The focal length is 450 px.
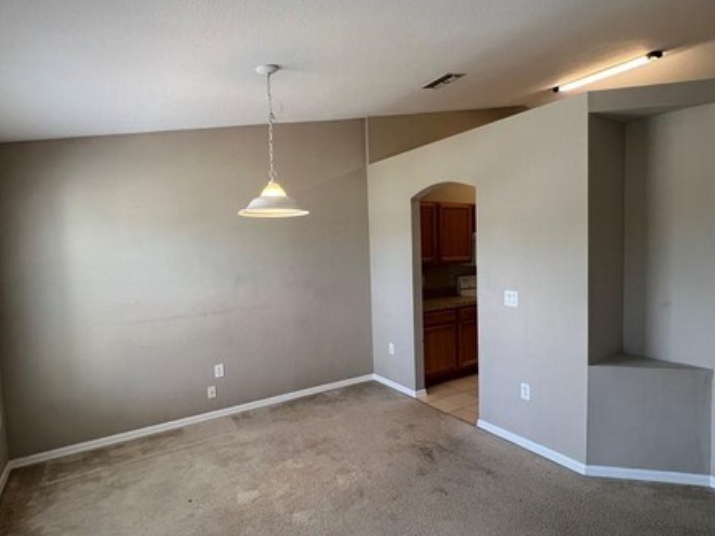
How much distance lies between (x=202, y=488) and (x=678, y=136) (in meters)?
4.01

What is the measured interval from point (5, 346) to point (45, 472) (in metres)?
1.04

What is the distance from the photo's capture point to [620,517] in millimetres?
2501

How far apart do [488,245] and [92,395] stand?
3.63 meters

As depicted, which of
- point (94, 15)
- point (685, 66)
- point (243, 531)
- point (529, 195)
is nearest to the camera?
point (94, 15)

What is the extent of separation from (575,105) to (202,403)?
4064 millimetres

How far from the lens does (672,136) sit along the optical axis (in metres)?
2.86

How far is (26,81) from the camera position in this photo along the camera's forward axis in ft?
8.85

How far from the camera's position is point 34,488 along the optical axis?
3327 mm

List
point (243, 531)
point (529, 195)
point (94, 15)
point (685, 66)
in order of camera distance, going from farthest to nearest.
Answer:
point (685, 66), point (529, 195), point (243, 531), point (94, 15)

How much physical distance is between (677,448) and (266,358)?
11.8 feet

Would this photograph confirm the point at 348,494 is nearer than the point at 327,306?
Yes

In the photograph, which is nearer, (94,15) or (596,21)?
(94,15)

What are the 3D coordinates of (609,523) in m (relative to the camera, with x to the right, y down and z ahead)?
(1.45, 1.47, 2.45)

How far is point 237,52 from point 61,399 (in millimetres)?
3172

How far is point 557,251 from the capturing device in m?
3.12

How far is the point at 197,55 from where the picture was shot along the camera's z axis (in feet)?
8.95

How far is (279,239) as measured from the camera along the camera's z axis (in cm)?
471

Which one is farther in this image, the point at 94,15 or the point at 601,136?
the point at 601,136

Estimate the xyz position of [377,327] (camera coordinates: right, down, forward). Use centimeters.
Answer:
(25, 69, 516)

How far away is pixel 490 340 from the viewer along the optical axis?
374 cm

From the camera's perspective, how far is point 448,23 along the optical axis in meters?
2.69

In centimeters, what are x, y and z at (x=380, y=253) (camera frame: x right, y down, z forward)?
(28, -16, 502)
